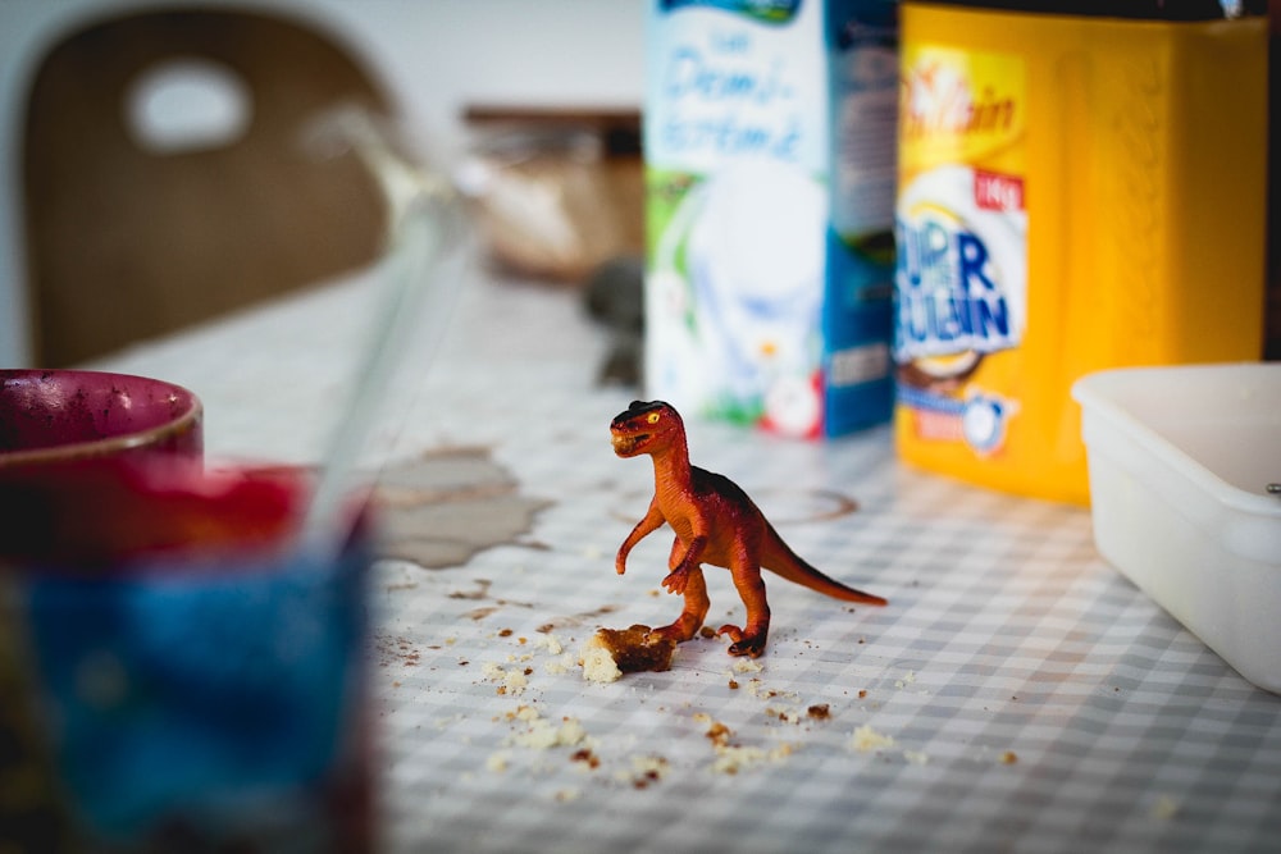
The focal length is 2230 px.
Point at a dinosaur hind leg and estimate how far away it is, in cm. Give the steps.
Pixel: (755, 612)
Edges: (750, 561), (750, 656)
Size in the image = 656 - 561 = 95 px
Real size ≈ 2.2 cm
Depth = focal length * real size / size in the image = 2230 * 2.2 / 95 = 51.6 cm
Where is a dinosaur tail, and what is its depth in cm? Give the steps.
Pixel: (807, 572)
Edges: (761, 544), (888, 603)
Size in the image = sqrt((888 - 761)^2 + (603 - 544)^2) = 140 px
Real size ≈ 3.2 cm
Depth = focal length * real size / size in the image = 2230 * 3.2 / 140 = 51.0 cm
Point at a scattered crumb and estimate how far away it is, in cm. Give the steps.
Pixel: (625, 653)
Edges: (583, 660), (675, 644)
Size in the image = sqrt((675 - 583)^2 + (660 - 644)^2) = 93 px
Real size ≈ 2.1 cm
Depth = focal length * real size / size in the image = 2230 * 2.1 / 93 = 50.4 cm
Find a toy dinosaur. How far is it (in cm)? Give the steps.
Pixel: (710, 531)
Edges: (620, 414), (769, 629)
Size in the image = sqrt((769 - 620)^2 + (629 - 414)^2) = 262 px
Real size ≈ 5.8 cm
Depth = focal length * real size / size in the image = 2230 * 5.8 / 262 = 49.4 cm
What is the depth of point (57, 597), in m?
0.35
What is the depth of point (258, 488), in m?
0.40
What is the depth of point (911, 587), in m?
0.56
